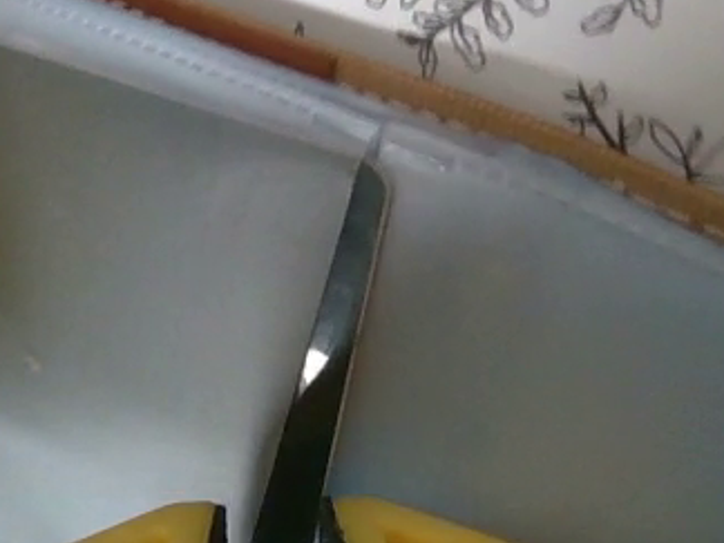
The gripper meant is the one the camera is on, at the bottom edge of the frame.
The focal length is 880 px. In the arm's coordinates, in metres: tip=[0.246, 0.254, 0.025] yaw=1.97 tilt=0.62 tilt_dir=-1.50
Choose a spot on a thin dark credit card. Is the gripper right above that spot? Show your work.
Thin dark credit card: pixel (327, 345)
Going straight down, the gripper lands at: (321, 494)
Offset right in the image ≈ 0.000 m
Offset up in the image ≈ 0.017 m
Image right, in the arm's axes = (cos(yaw), sin(yaw)) = (cos(1.97), sin(1.97)) = (-0.389, 0.921)
Image up, in the arm's axes = (-sin(yaw), cos(yaw)) = (-0.921, -0.389)
Move = offset right × image right + offset up × image up = 0.000 × (-0.389, 0.921) + 0.017 × (-0.921, -0.389) = (-0.016, -0.007) m
Target = tip + move = (0.246, 0.254) + (-0.016, -0.007) = (0.230, 0.247) m
Length of the move = √((-0.016)² + (-0.007)²) = 0.017 m
Lined up (within 0.02 m)? 0.017 < 0.02, so yes
